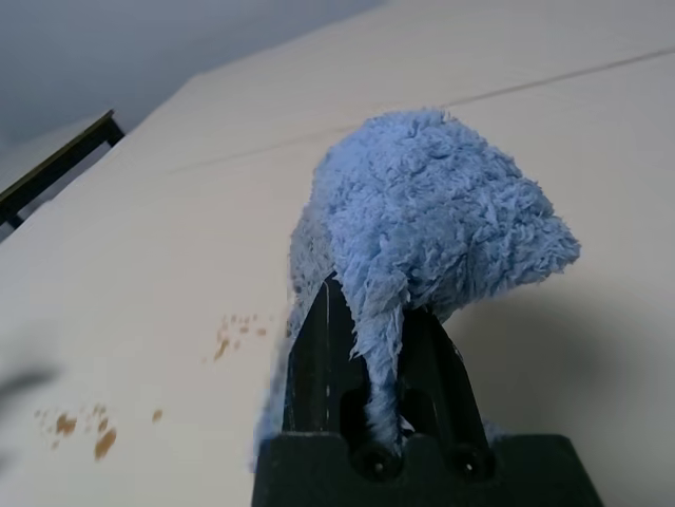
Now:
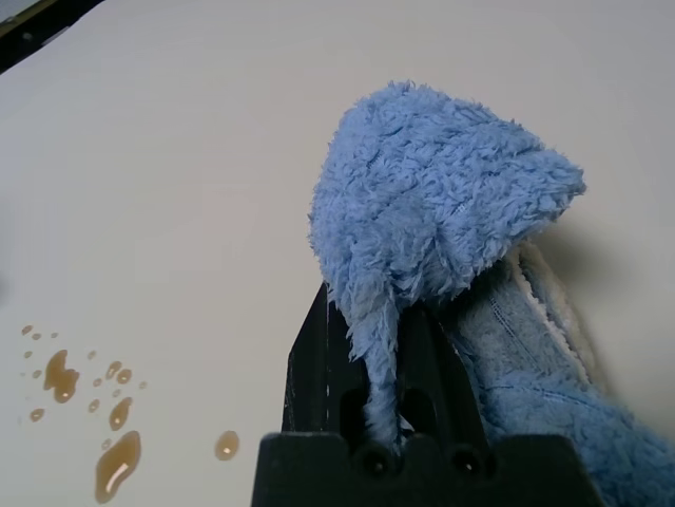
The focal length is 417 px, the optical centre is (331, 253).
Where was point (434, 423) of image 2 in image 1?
on the gripper
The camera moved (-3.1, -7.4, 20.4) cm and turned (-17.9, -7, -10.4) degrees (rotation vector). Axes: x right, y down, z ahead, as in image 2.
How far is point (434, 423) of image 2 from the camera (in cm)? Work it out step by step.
Same point in image 1: it moves with the camera, so can't triangulate
Depth by eye ≈ 7.6 cm
